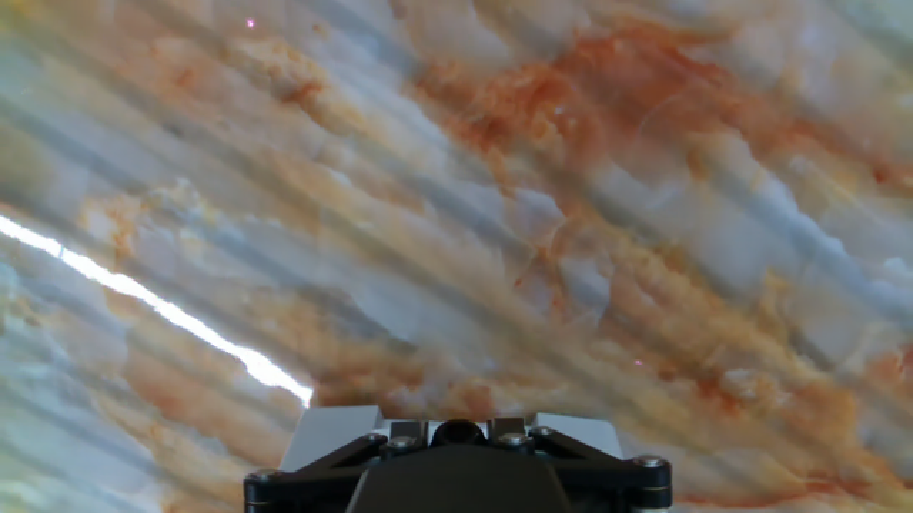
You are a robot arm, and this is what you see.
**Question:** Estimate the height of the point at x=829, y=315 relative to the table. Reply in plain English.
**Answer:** It's 0.00 m up.

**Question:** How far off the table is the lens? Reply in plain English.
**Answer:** It's 0.28 m up.

